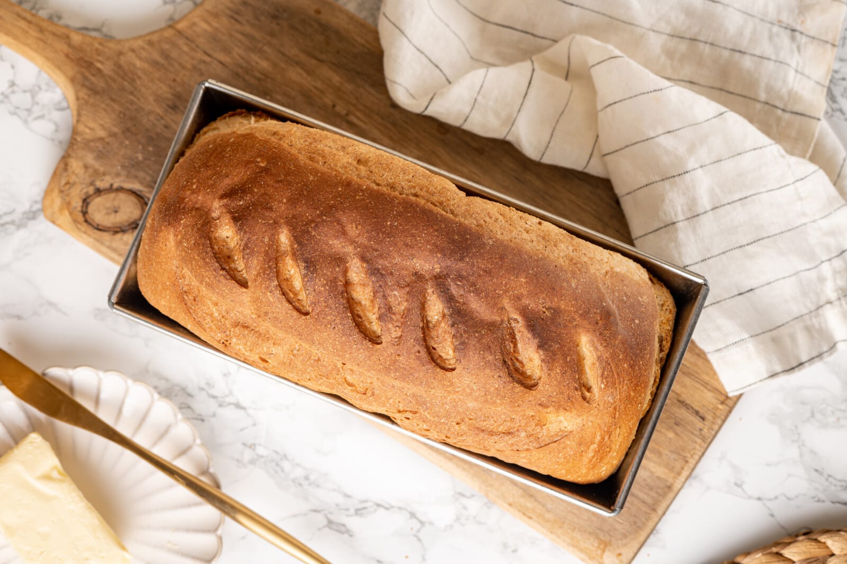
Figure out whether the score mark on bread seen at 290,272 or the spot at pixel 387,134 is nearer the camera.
score mark on bread seen at 290,272
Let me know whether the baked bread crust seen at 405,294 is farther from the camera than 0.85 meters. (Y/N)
N
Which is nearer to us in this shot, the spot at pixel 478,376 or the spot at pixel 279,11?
spot at pixel 478,376
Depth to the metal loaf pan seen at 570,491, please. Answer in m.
0.427
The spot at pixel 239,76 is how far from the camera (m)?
0.484
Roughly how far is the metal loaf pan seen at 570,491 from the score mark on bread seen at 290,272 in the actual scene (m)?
0.195
